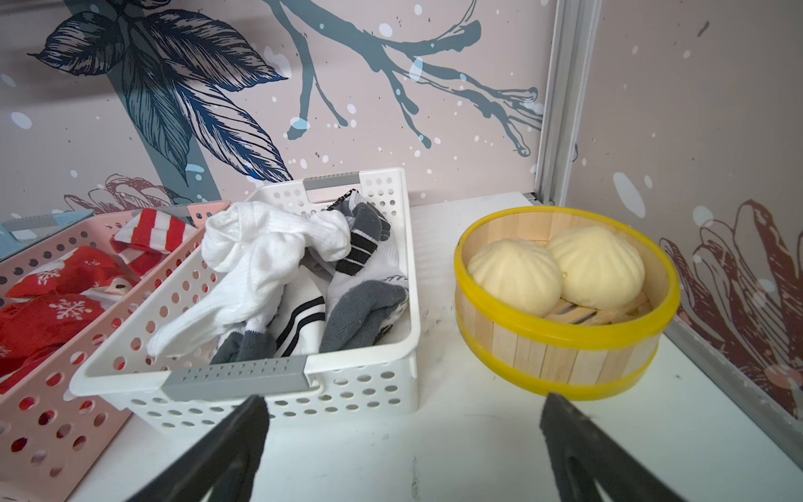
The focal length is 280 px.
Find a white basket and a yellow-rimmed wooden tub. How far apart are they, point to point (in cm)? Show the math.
White basket: pixel (361, 382), depth ≈ 17.8 cm
Yellow-rimmed wooden tub: pixel (581, 352), depth ≈ 17.7 cm
Difference in the image plane ≈ 14.0 cm
Depth difference = 17.8 - 17.7 = 0.1 cm
Distance = sqrt(difference in the image plane^2 + depth difference^2) = sqrt(14.0^2 + 0.1^2) = 14.0 cm
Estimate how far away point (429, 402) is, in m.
0.214
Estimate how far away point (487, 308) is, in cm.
20.1
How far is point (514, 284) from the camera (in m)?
0.205
